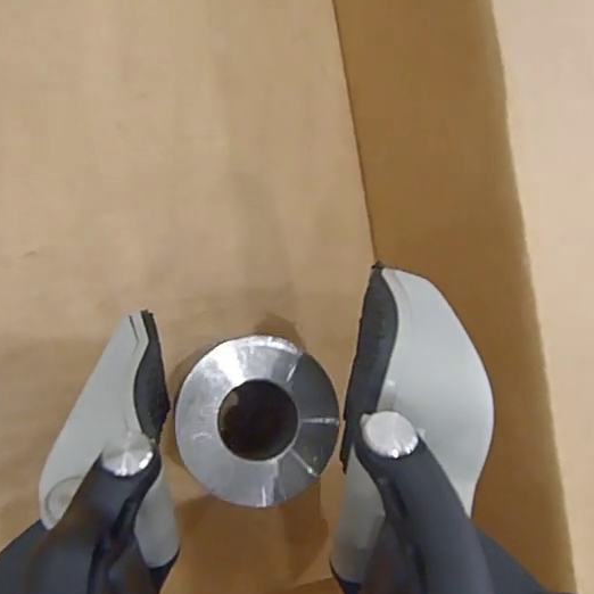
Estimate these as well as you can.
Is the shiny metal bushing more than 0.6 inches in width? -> yes
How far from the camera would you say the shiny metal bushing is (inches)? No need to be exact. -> 5 inches
